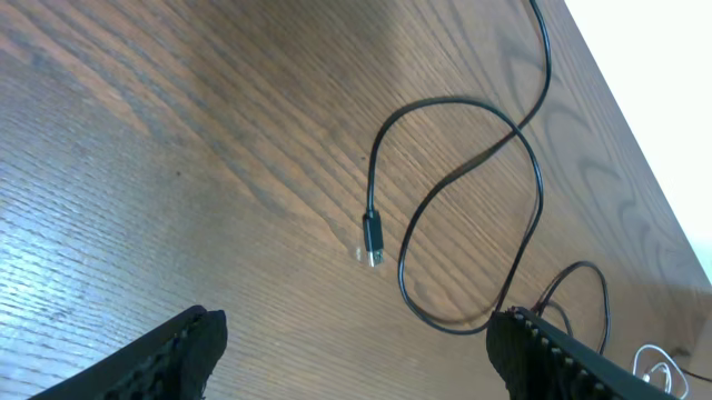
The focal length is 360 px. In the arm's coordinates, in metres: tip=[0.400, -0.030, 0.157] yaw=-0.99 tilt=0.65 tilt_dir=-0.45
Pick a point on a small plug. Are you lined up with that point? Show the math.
Small plug: pixel (372, 218)
Going straight down, the gripper lands at: (217, 221)
Offset right in the image ≈ 0.118 m
Offset up in the image ≈ -0.008 m
Image right, in the arm's axes = (cos(yaw), sin(yaw)) = (cos(-0.99), sin(-0.99)) = (0.549, -0.836)
Image up, in the arm's axes = (-sin(yaw), cos(yaw)) = (0.836, 0.549)
Move = offset right × image right + offset up × image up = 0.118 × (0.549, -0.836) + (-0.008) × (0.836, 0.549) = (0.058, -0.103) m
Target = tip + move = (0.400, -0.030) + (0.058, -0.103) = (0.458, -0.133) m
Distance to move = √(0.058² + (-0.103)²) = 0.118 m
Lined up (within 0.02 m)? 0.118 ≥ 0.02, so no
